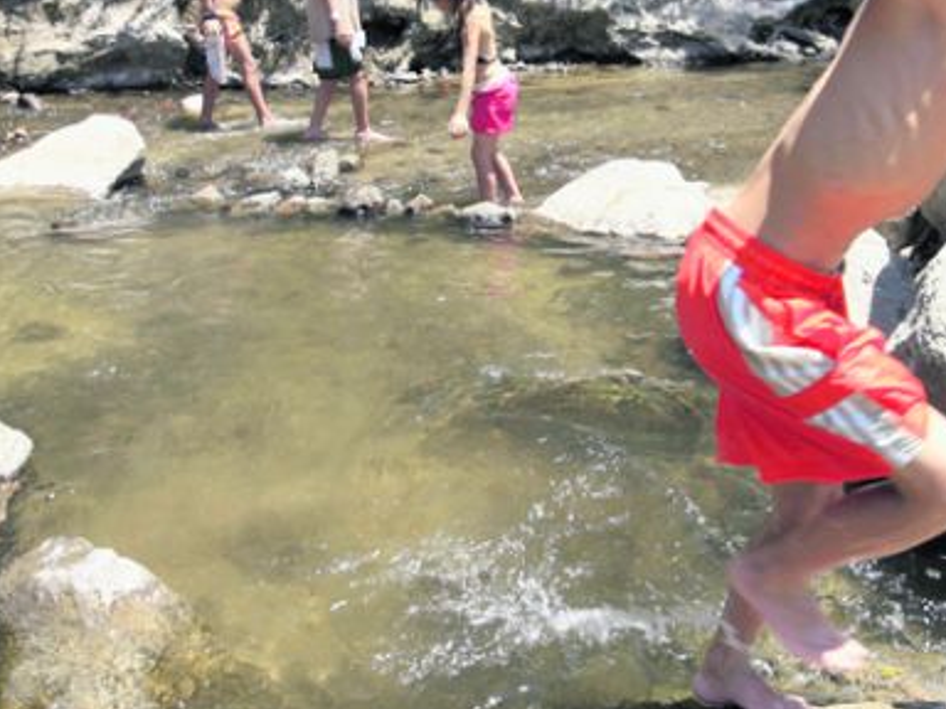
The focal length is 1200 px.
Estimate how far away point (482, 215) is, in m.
7.098
